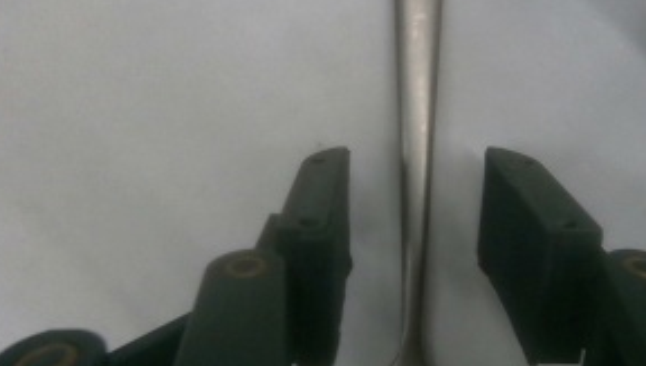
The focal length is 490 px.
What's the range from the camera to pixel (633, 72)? Approximately 4.1 inches
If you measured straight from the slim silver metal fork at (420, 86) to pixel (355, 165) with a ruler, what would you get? Approximately 1.0 inches
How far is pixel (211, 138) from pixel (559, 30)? Approximately 3.4 inches
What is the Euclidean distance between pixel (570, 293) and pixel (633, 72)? Approximately 2.6 inches
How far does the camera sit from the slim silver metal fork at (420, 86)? Approximately 4.4 inches
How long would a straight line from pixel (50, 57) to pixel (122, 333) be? Approximately 2.8 inches
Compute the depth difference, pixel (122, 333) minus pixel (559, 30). Approximately 0.9 inches
